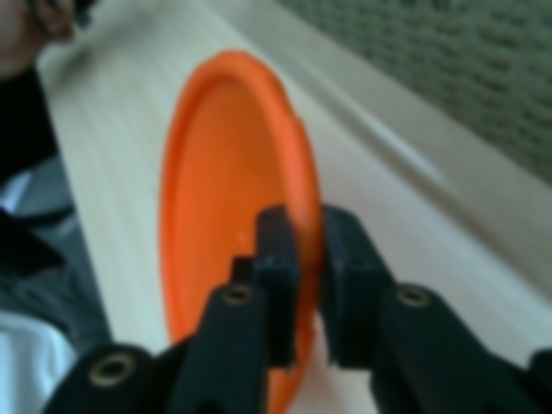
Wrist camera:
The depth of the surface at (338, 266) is 3 inches.
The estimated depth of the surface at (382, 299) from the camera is 3 inches.
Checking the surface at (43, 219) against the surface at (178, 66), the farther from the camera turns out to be the surface at (43, 219).
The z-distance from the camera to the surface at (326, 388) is 7 inches.
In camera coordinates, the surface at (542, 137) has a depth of 6 inches.
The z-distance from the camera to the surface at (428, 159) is 8 inches.
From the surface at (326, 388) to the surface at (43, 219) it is 61 inches.
